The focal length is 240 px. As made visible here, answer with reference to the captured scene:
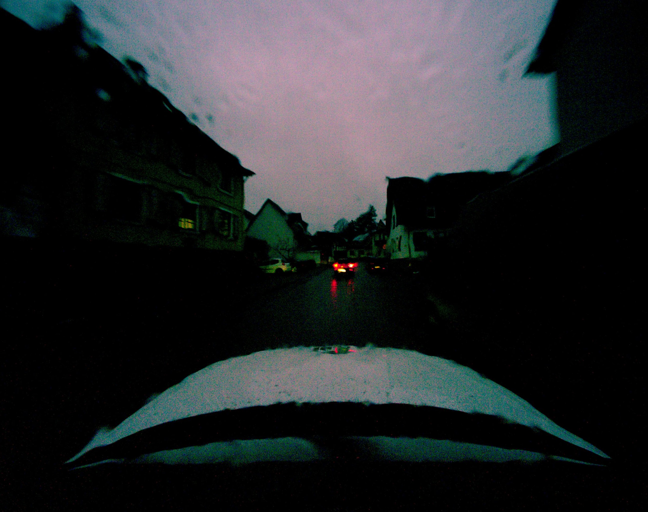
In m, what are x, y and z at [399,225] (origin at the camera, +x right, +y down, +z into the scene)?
(7.46, -3.04, 25.37)

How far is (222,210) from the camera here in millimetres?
14831

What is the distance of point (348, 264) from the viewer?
18.8 m

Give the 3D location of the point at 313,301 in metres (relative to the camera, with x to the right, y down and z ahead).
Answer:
(-0.53, 1.59, 8.31)

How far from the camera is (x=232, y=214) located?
51.9ft

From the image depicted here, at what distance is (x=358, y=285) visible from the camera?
42.5 ft

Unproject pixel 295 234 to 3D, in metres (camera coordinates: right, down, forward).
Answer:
(-4.59, -2.84, 34.09)

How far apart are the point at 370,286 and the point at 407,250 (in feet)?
39.5

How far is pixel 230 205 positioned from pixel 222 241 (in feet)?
8.23

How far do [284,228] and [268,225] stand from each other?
233 cm

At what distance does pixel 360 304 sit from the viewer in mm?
7733

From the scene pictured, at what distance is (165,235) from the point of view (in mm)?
10715

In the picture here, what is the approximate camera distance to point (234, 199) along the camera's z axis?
16100 mm

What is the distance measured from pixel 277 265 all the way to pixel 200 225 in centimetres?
890

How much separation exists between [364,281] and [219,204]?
9866 mm

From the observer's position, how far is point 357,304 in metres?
7.89

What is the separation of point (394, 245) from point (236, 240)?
19.2m

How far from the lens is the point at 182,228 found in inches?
461
